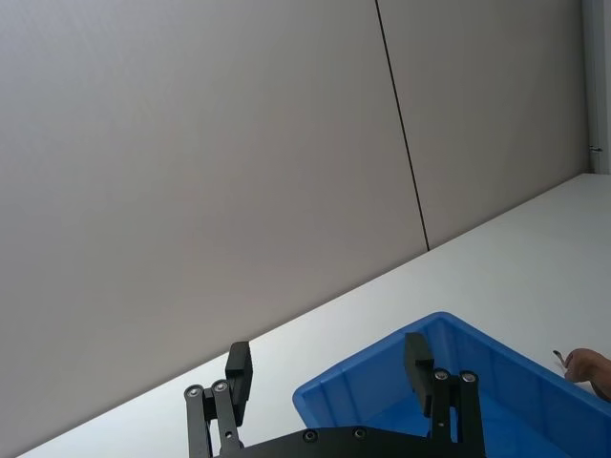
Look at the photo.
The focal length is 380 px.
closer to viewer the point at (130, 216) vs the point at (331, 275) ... the point at (130, 216)
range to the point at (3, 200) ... 42.5 cm
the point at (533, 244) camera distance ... 58.7 cm
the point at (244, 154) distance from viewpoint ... 52.3 cm
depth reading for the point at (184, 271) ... 51.5 cm
